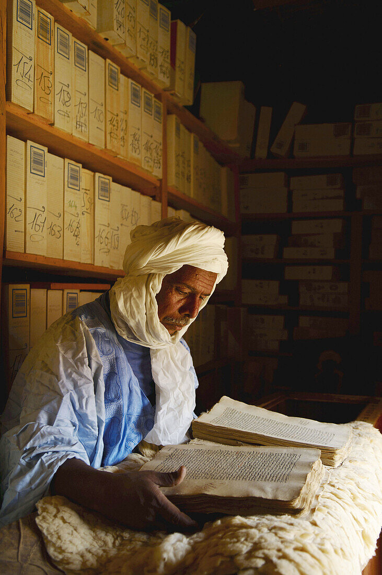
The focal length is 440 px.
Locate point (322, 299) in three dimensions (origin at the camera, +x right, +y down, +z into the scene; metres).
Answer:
(0.91, 0.08, 3.06)

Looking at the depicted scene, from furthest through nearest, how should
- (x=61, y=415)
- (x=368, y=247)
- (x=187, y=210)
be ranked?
(x=368, y=247), (x=187, y=210), (x=61, y=415)

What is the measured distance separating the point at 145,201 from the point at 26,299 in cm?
74

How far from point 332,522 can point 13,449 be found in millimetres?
507

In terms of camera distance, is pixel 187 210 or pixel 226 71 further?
pixel 226 71

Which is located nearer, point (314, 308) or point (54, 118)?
point (54, 118)

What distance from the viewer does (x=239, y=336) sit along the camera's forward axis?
302 centimetres

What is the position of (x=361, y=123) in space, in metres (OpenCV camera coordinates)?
(1.14, -1.09, 2.97)

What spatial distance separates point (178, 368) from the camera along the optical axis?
1144 millimetres

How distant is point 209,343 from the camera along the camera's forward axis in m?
2.61

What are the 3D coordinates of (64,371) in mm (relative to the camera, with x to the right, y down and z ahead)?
(-241, 160, 847)

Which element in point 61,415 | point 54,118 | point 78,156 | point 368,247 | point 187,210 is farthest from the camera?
point 368,247

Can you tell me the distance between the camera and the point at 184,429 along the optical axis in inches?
43.4

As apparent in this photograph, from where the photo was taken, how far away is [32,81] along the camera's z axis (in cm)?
118

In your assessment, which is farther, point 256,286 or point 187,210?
point 256,286

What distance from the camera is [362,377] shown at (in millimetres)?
2678

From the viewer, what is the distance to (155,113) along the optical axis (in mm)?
1895

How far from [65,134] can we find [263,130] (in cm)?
213

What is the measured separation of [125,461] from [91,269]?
0.73 metres

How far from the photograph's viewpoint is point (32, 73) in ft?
3.87

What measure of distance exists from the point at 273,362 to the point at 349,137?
162 cm

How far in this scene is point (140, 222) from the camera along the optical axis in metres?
1.79

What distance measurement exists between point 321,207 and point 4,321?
242cm
